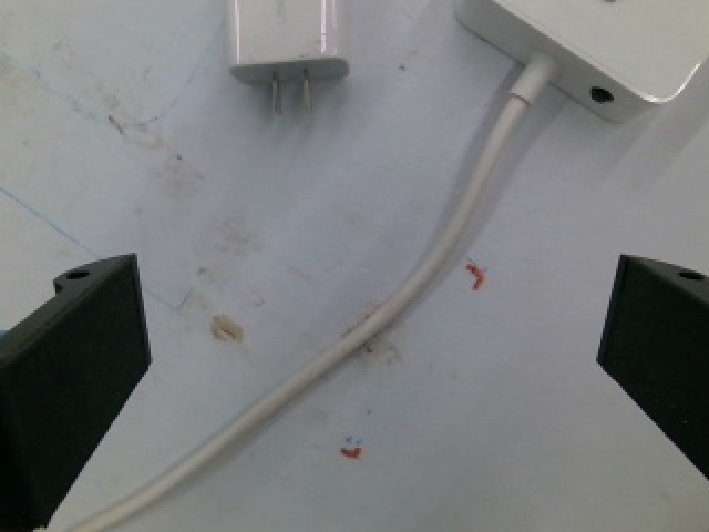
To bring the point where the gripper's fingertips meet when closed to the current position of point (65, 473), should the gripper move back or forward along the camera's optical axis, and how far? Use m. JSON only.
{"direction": "back", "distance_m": 0.046}

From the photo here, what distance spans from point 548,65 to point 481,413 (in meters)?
0.14

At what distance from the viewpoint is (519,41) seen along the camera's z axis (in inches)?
7.29

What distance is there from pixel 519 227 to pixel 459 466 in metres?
0.11

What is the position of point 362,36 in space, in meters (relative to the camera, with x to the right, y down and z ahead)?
(0.003, -0.097, 0.204)

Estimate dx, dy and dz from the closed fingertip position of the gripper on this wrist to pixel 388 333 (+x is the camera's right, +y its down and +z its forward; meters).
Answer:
(0.011, 0.022, 0.099)

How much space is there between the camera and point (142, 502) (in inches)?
8.78

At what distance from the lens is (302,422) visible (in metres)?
0.22

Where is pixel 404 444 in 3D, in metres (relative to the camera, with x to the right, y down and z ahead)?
(0.022, 0.080, 0.216)

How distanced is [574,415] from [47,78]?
279 mm

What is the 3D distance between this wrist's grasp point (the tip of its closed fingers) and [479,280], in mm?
107

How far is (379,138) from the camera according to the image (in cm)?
20.7

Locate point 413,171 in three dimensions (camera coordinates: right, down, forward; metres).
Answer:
(0.025, -0.040, 0.207)

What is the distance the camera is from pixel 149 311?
216mm

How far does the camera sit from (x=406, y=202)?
0.21 m

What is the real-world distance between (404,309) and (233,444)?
3.98 inches

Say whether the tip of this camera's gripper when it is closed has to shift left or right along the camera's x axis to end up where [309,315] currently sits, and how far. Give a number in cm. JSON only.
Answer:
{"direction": "left", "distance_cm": 2.4}

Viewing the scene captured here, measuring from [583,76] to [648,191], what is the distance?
0.190 feet

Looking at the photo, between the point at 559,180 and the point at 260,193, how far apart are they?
0.13 meters

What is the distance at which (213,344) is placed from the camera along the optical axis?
21.7 centimetres

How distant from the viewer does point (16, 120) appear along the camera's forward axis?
0.701 feet

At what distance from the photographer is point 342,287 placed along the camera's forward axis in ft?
0.70
